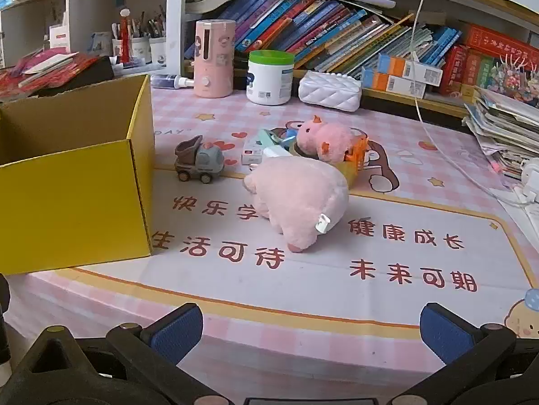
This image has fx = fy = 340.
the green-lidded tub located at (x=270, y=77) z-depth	591mm
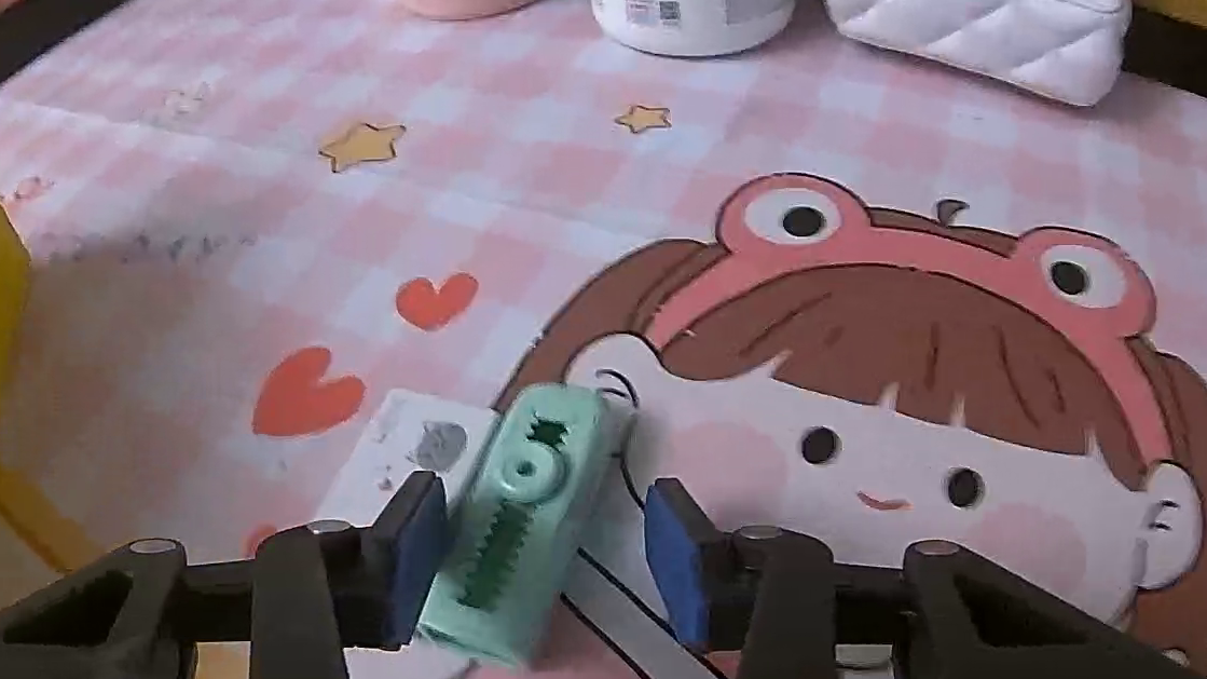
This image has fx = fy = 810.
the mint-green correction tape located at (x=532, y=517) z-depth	162mm
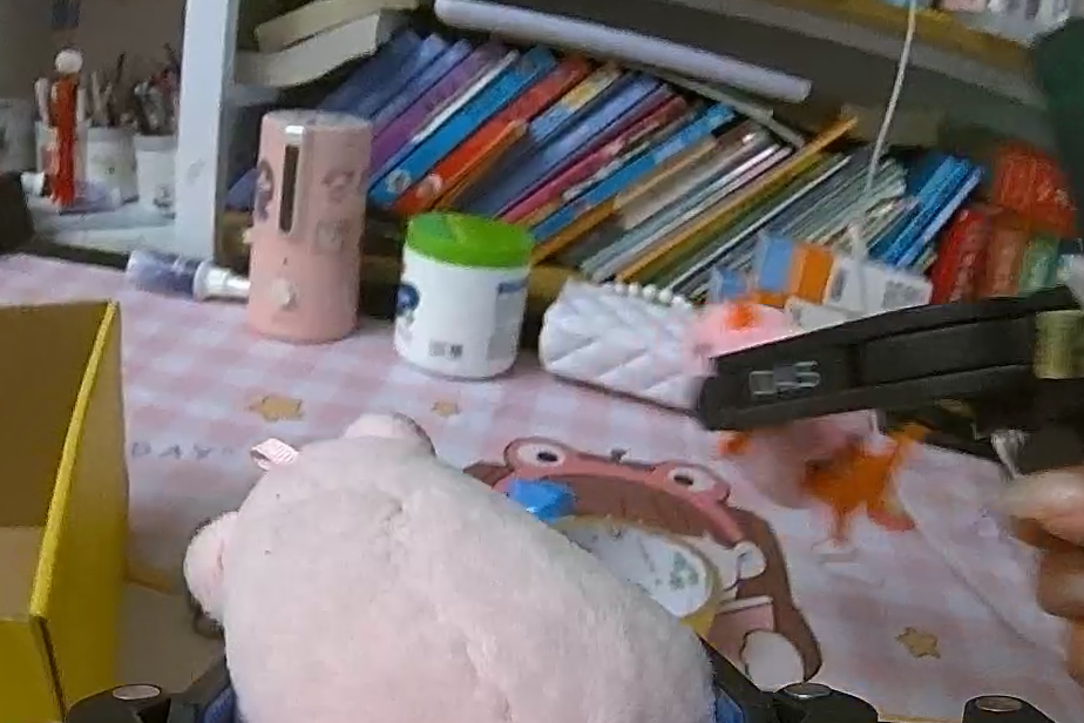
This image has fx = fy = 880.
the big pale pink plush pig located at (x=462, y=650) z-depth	104mm
